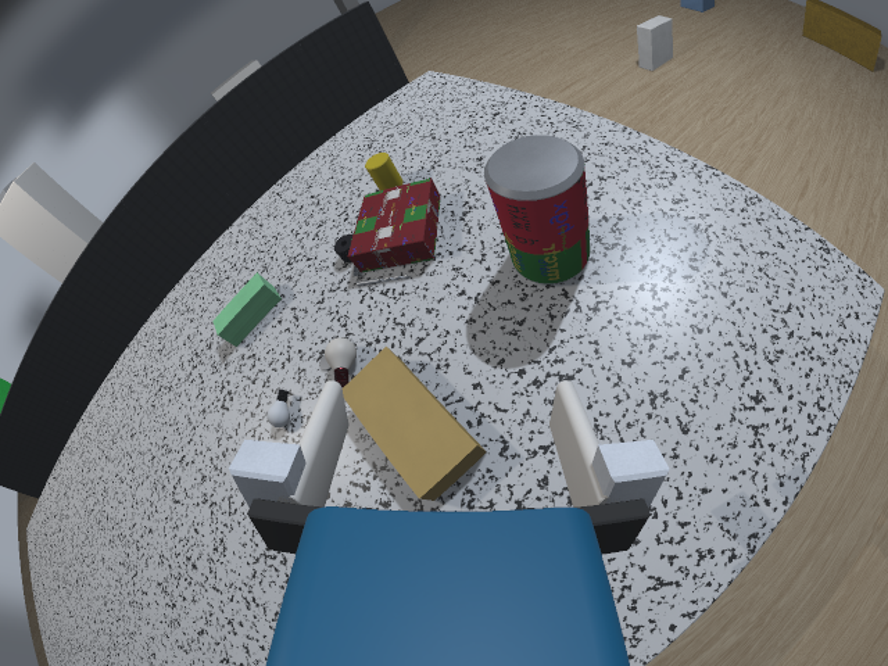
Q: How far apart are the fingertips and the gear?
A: Measured from the fingertips, the gear is 32.9 centimetres away.
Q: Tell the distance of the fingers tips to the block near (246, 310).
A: The Euclidean distance from the gripper fingertips to the block near (246, 310) is 37.6 centimetres.
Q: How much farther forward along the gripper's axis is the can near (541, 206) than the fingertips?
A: The forward offset of the can near (541, 206) from the gripper's fingertips along the approach axis is 15.1 centimetres.
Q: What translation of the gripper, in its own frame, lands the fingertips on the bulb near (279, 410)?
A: Seen from the gripper's frame, the fingertips reach the bulb near (279, 410) by moving 16.2 centimetres left, 14.2 centimetres down and 16.2 centimetres forward.
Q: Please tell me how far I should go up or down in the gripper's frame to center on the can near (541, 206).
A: In the wrist camera image, the vertical offset of the can near (541, 206) from the gripper's pointing line is 4.5 centimetres up.
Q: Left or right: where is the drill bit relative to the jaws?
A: The lateral correction needed for the drill bit is to the left.
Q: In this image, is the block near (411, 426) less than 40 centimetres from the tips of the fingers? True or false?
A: true
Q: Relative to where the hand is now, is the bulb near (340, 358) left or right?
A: With the gripper as reference, the bulb near (340, 358) sits to the left.
